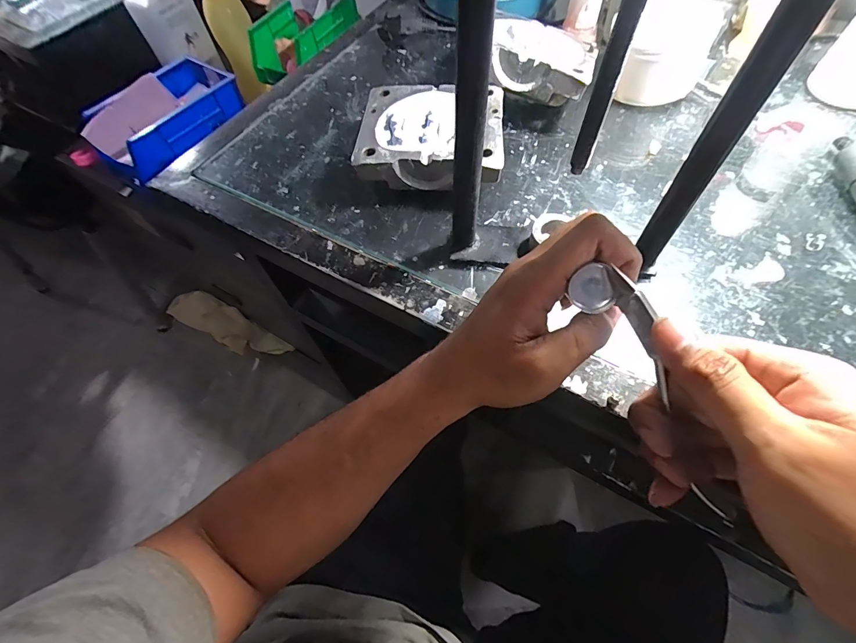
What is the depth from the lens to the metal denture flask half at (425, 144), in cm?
35.8
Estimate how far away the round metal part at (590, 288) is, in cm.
20.0
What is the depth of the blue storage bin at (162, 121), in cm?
59.4
